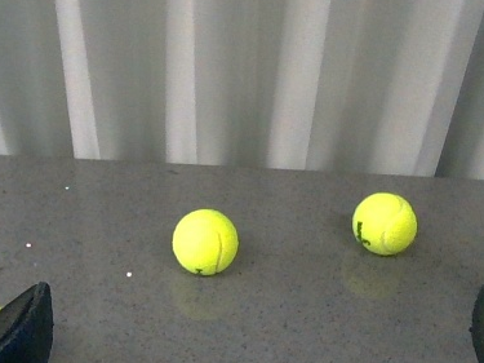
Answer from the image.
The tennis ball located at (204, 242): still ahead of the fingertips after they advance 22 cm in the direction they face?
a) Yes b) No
a)
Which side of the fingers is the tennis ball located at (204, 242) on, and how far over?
left: 1.5 cm
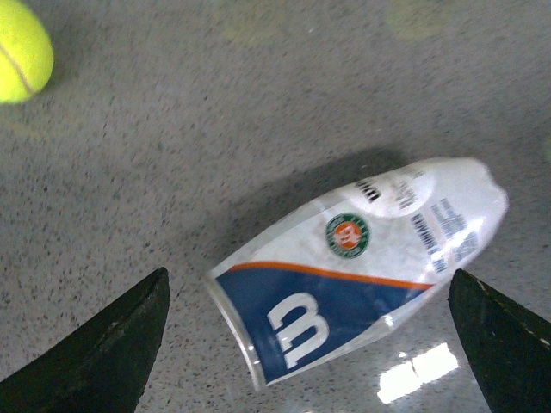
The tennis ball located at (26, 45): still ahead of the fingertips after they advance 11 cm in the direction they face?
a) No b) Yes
b)
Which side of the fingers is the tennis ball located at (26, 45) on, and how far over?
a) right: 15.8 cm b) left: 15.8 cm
b)
